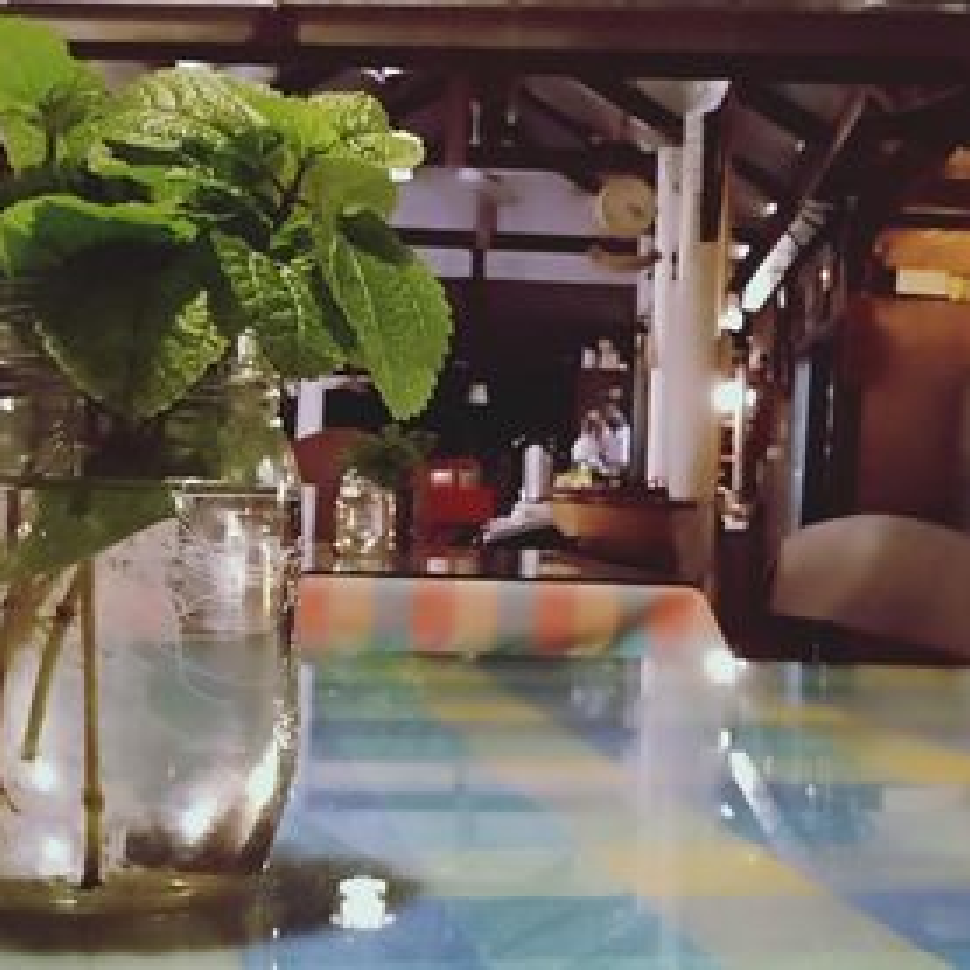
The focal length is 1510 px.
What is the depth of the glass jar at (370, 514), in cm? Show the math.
Edges: (356, 470), (354, 570)
True span ≈ 23.6 cm
Span in pixels = √((356 - 354)² + (570 - 470)²) = 100 px
Distance = focal length · true span / span in pixels = 1510 · 23.6 / 100 = 356.4 cm
